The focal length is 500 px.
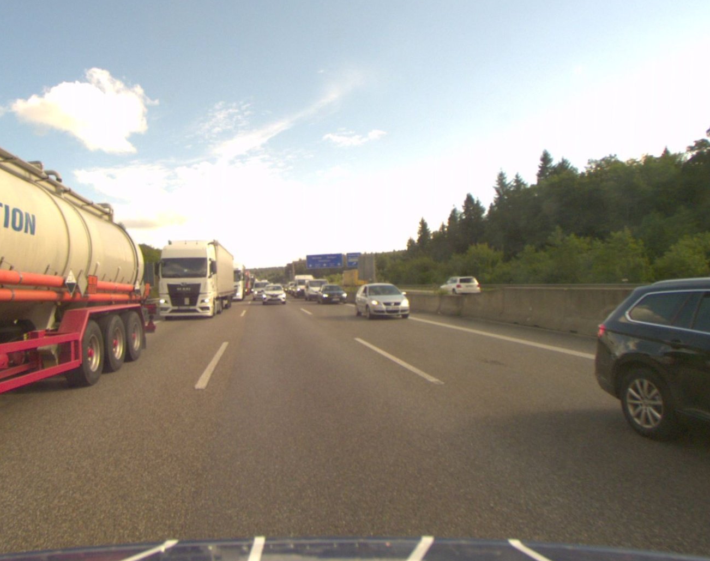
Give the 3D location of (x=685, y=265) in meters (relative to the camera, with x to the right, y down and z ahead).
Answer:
(22.61, -0.99, 40.63)

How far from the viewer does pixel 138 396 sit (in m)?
7.11

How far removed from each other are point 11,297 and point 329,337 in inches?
416

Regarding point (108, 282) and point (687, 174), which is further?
point (687, 174)

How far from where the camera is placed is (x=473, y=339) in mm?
14003

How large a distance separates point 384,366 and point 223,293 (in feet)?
62.1

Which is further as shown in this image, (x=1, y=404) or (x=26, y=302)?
(x=26, y=302)

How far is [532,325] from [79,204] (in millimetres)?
13127

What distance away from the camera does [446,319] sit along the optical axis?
806 inches

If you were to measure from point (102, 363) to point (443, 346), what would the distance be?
26.2ft

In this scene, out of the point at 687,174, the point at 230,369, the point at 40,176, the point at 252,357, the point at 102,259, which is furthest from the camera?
the point at 687,174

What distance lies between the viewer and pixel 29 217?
578 cm

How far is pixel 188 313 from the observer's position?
2221cm

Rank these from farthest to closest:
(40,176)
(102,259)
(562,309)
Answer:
(562,309) → (102,259) → (40,176)

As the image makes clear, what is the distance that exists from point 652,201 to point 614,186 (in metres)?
5.90

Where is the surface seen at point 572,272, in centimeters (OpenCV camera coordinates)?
(2016, -71, 5321)

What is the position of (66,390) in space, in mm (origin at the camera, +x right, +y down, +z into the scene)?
(-4830, 1838, 7458)

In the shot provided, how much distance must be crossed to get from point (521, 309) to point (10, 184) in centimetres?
1495

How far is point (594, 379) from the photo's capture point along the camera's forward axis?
5697 millimetres

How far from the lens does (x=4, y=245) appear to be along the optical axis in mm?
5037

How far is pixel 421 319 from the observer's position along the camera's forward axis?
20.8 metres

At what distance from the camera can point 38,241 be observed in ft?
19.3
